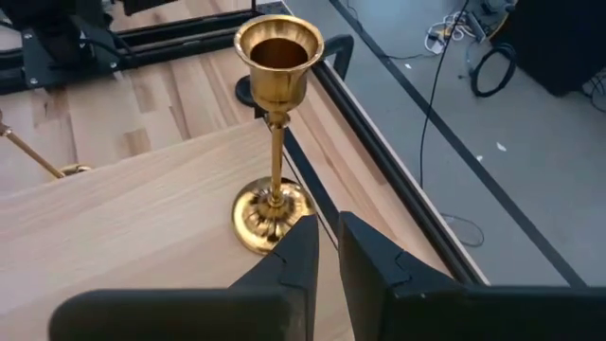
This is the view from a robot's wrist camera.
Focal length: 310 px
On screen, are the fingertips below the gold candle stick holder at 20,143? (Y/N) Y
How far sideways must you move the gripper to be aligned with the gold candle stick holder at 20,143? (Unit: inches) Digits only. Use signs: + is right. -11.6
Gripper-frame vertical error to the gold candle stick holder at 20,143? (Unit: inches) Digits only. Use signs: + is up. -1.0
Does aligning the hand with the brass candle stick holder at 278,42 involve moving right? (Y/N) N
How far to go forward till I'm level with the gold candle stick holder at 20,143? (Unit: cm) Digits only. 20.0
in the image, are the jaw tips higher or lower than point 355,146 lower
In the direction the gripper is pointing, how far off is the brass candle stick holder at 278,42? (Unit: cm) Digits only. 4.9
